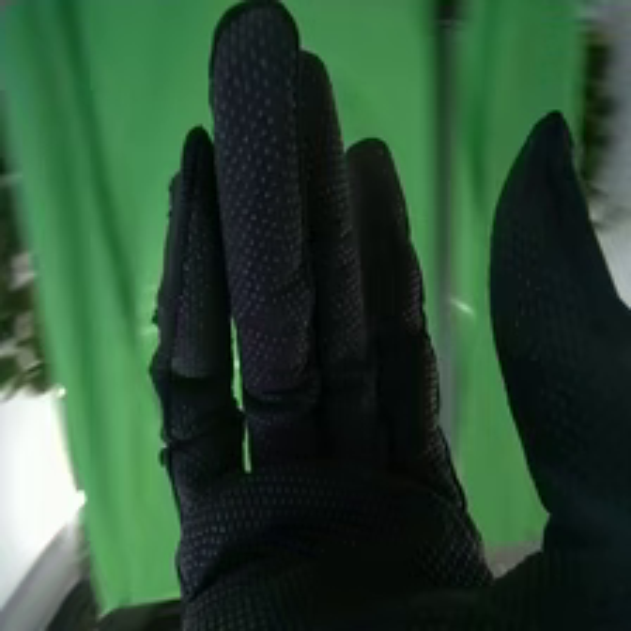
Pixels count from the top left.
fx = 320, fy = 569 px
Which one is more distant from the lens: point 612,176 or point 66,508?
My answer is point 66,508.
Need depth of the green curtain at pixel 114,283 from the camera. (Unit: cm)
I'd estimate 112.1 cm.
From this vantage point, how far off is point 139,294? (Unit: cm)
About 113.9 cm.
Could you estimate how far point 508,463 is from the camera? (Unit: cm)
Roughly 117.9 cm.
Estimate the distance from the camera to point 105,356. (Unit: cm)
Depth: 114.7 cm.
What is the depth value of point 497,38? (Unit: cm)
101.6 cm, roughly.
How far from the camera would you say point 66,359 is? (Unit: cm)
The camera is 113.4 cm from point 66,359.
